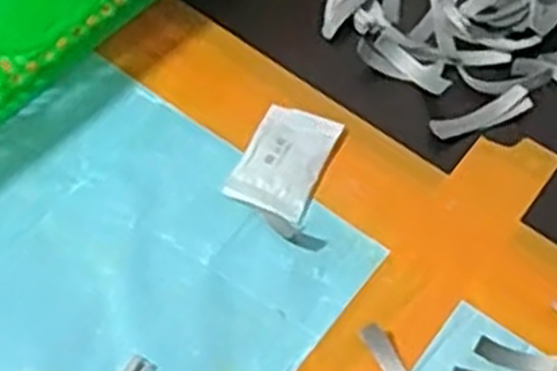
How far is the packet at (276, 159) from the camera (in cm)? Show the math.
Edges: (310, 112), (260, 212)
Actual size ≈ 5.5 cm
Size in pixels = √((310 − 260)² + (212 − 112)²) = 112 px
Focal length ≈ 950 px
Distance = focal length × actual size / size in pixels = 950 × 5.5 / 112 = 46.7 cm
